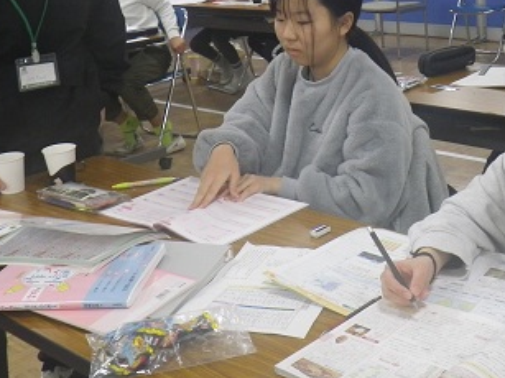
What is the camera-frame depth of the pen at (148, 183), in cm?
179.3
